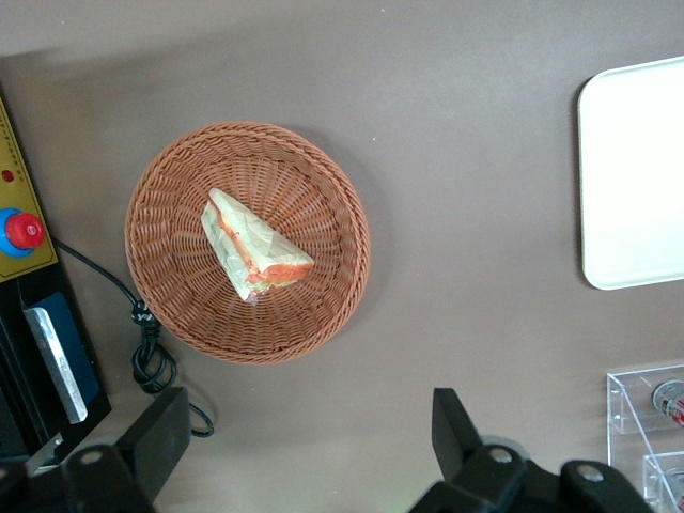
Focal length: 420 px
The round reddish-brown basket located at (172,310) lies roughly 42 centimeters from the fingertips.
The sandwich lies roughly 29 centimeters from the fingertips.
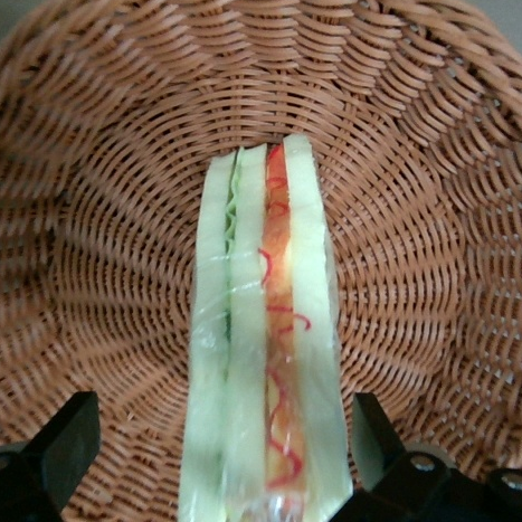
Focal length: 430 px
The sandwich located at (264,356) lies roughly 3 centimeters from the fingertips.
